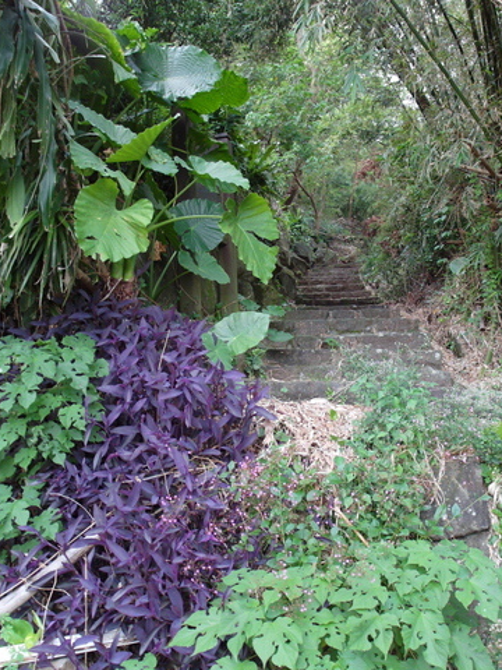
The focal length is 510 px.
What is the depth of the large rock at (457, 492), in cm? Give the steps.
Opposite edges: (457, 456), (457, 538)
Actual span ≈ 32.8 cm
Span in pixels = 538 − 456 = 82 px
Depth = focal length × actual span / span in pixels = 510 × 32.8 / 82 = 204.0 cm
